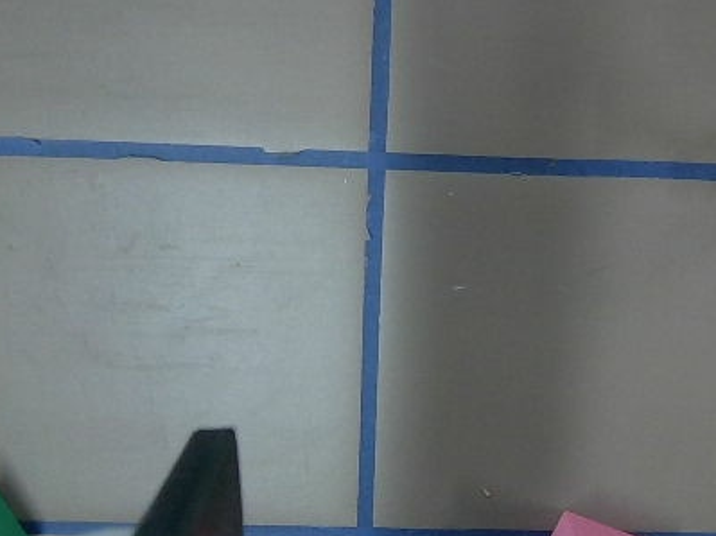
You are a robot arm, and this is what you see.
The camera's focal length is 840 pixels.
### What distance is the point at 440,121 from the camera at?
The point at 440,121 sits about 46.2 centimetres away.

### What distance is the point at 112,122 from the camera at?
The point at 112,122 sits about 47.1 centimetres away.

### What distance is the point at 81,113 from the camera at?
The point at 81,113 sits about 47.1 centimetres away.

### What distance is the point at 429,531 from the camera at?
The point at 429,531 sits about 53.2 centimetres away.

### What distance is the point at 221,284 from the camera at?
The point at 221,284 sits about 49.4 centimetres away.

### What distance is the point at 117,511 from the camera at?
The point at 117,511 sits about 53.8 centimetres away.

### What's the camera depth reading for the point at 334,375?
Around 50.7 centimetres.

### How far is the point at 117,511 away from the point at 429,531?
Close to 19.4 centimetres.

